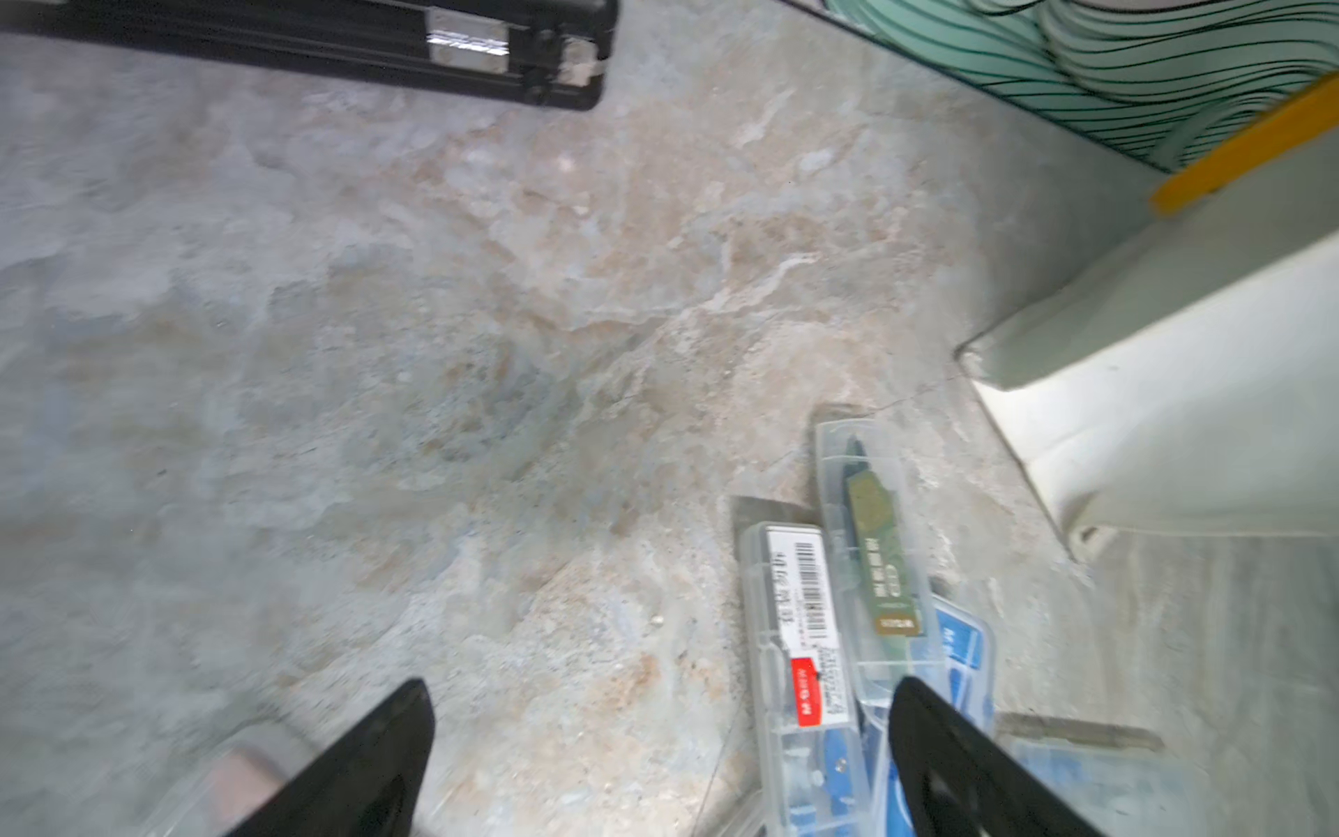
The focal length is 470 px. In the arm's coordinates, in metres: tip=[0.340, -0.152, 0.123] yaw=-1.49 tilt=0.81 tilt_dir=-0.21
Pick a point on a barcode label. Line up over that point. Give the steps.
Barcode label: pixel (802, 594)
Where the gripper would land: (580, 634)
Error right in the picture ≈ 0.097 m
Error up in the picture ≈ 0.014 m
Picture right, in the arm's axes = (cos(yaw), sin(yaw)) = (cos(-1.49), sin(-1.49)) = (0.081, -0.997)
Picture up, in the arm's axes = (-sin(yaw), cos(yaw)) = (0.997, 0.081)
Move = error right · picture right + error up · picture up = 0.097 · (0.081, -0.997) + 0.014 · (0.997, 0.081) = (0.022, -0.096) m
Target = tip + move = (0.340, -0.152) + (0.022, -0.096) = (0.362, -0.248) m
Distance to move = √(0.022² + (-0.096)²) = 0.098 m
Lined up before the move (within 0.02 m)? 0.098 ≥ 0.02, so no
